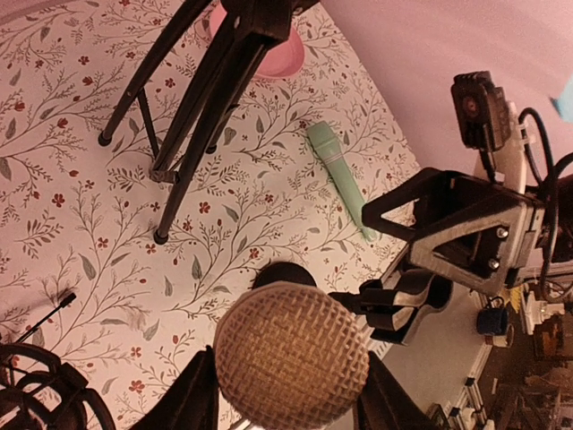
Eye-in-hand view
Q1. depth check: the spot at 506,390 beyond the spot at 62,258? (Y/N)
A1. Y

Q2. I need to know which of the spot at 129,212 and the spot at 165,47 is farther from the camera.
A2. the spot at 129,212

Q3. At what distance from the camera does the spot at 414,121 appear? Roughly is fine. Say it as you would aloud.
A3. seventy-three centimetres

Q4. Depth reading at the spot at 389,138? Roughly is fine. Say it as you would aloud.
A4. sixty-seven centimetres

